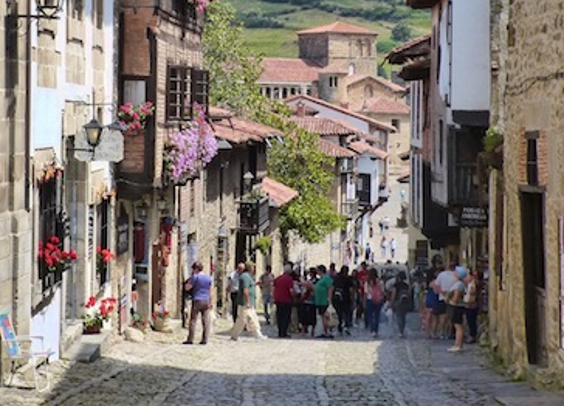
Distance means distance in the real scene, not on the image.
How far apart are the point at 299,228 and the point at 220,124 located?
1795cm

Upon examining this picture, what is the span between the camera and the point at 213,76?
5099 cm

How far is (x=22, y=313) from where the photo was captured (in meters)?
16.5

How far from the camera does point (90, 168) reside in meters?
22.5

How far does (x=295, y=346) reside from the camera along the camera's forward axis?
25.3 metres

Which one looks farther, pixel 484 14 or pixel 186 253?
pixel 186 253

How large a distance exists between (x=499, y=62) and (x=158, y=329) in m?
8.64

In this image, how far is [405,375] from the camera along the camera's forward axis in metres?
18.7

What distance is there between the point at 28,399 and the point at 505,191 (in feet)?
24.0

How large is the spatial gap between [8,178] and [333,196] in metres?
61.3

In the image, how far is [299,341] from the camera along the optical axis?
27.1 meters

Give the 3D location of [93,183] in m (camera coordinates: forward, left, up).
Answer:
(22.77, 2.87, 0.29)

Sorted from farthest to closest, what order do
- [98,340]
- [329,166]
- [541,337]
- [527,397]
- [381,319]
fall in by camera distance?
[329,166]
[381,319]
[98,340]
[541,337]
[527,397]

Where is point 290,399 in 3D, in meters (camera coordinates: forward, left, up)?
(15.50, -0.08, -1.99)

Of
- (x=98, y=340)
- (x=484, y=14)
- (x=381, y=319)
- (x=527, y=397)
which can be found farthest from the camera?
(x=381, y=319)

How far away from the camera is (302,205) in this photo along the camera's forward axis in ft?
186

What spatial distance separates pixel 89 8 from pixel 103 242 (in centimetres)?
412

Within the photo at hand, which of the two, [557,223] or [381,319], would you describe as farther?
[381,319]

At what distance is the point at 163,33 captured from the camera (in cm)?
2685

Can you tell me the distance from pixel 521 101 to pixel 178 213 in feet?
46.5

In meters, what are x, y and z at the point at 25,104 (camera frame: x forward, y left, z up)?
(16.76, 2.89, 1.11)

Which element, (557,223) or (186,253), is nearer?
(557,223)

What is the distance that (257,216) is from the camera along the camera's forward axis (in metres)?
45.6
